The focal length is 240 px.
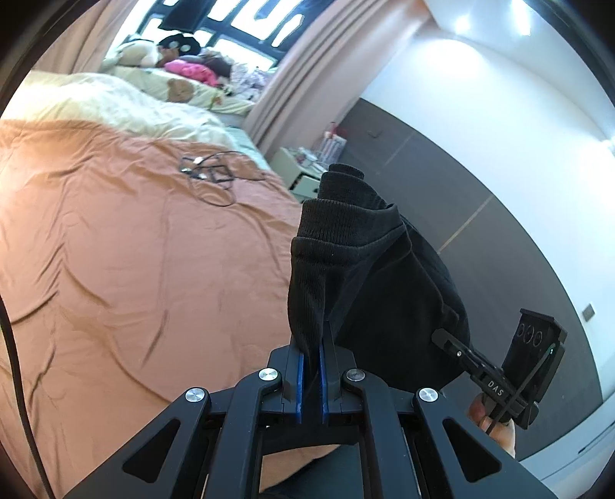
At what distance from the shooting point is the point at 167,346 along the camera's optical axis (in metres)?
0.321

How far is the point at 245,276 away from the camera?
0.545 m

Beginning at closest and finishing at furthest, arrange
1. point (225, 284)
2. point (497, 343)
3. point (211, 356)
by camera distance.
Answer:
point (211, 356), point (225, 284), point (497, 343)

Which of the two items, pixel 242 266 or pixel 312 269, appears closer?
pixel 312 269

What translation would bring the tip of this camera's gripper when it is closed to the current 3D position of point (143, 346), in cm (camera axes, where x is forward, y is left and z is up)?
(16.0, 26.2, -9.4)

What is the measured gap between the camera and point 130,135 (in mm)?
588

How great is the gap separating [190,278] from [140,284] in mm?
111

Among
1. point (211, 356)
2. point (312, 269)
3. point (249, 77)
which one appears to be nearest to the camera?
point (312, 269)

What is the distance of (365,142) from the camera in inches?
63.40

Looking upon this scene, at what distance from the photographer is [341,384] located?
74 millimetres

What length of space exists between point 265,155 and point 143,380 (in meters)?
1.685

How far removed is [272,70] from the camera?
61.65 inches

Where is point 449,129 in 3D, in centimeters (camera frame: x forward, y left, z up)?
(117.4, -94.7, 91.8)

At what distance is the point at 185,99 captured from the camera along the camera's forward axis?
1040 millimetres

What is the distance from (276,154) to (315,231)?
1.710 meters

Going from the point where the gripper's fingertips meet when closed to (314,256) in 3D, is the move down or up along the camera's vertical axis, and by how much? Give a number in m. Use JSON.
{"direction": "up", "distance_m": 0.039}

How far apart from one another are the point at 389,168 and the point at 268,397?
1.708m

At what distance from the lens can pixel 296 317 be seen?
0.099 metres

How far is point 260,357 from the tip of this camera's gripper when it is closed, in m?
0.327

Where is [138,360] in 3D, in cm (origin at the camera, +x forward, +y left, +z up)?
(27.0, 26.1, -14.5)

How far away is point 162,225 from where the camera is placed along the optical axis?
49.2 cm

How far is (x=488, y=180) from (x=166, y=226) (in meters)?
1.596

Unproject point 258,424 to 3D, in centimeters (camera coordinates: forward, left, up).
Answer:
(5.6, 1.5, -4.6)

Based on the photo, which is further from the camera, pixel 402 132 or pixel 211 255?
pixel 402 132

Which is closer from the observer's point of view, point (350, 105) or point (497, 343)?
point (497, 343)

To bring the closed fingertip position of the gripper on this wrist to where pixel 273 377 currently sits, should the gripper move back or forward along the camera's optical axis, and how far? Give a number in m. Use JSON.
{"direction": "back", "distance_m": 0.055}

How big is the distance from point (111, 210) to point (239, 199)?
1.414 feet
